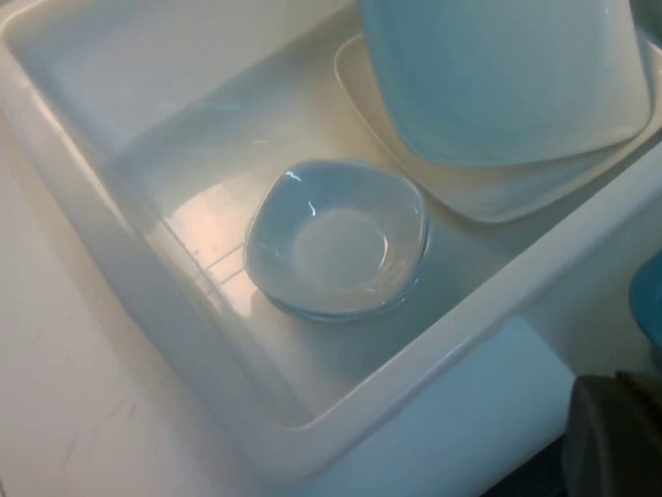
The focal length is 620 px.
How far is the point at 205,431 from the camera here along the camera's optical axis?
448 mm

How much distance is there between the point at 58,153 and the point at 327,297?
0.635ft

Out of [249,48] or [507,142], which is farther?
[249,48]

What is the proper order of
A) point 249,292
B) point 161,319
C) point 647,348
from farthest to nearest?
point 249,292 → point 647,348 → point 161,319

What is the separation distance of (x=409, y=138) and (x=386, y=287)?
14.0cm

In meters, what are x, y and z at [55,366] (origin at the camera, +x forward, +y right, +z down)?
(0.492, -0.206, 0.089)

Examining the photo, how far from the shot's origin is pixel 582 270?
0.46 metres

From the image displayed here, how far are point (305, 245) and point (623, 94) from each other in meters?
0.29

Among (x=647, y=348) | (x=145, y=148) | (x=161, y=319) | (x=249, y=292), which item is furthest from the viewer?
(x=145, y=148)

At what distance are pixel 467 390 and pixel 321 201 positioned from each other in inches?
6.99

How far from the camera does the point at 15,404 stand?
48.3cm

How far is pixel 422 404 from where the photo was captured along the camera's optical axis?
0.43 metres

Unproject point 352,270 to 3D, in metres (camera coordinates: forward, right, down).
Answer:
(0.459, 0.016, 0.016)

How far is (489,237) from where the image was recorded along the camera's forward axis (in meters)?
0.48

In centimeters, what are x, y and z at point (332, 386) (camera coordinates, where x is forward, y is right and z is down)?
(44.6, 0.1, 9.9)

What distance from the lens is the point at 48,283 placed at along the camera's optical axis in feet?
1.73

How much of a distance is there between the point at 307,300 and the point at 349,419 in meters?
0.16

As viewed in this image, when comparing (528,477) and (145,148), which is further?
(145,148)

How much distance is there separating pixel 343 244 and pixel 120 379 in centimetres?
19.2

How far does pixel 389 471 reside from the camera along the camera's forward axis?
1.355 ft

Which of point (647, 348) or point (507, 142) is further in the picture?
point (507, 142)

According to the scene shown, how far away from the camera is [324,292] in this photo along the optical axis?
0.45 metres

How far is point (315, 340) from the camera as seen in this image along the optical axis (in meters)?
0.47
